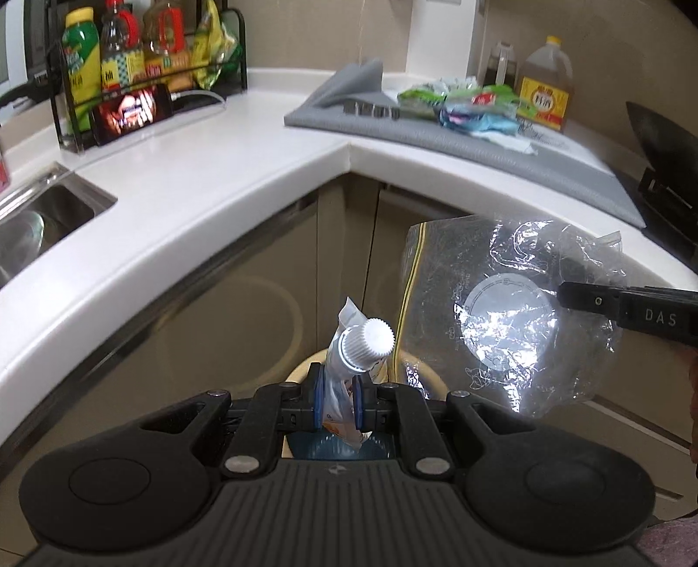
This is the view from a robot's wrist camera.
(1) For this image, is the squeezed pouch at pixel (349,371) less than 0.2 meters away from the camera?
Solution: yes
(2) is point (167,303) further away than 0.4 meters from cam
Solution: no
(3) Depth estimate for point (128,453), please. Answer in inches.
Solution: Roughly 2.1 inches.
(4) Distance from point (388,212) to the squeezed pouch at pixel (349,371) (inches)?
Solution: The distance is about 12.8 inches.
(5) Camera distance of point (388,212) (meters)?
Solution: Point (388,212) sits about 0.409 meters away.
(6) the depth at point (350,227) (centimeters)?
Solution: The depth is 45.9 centimeters.
